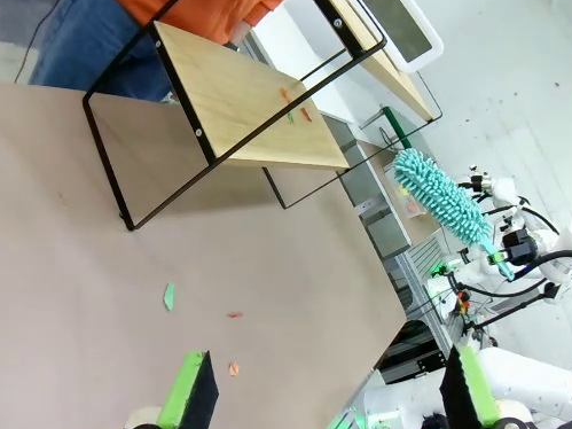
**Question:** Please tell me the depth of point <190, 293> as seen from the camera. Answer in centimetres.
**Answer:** Estimated at 52.6 cm.

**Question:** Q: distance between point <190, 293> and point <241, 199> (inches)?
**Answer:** It's about 9.9 in.

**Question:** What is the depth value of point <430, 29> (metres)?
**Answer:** Roughly 0.481 m from the viewpoint.

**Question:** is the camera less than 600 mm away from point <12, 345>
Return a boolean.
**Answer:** true

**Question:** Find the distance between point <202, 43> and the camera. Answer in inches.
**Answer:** Its depth is about 20.2 in.

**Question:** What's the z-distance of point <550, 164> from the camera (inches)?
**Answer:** About 128.1 in from the camera.

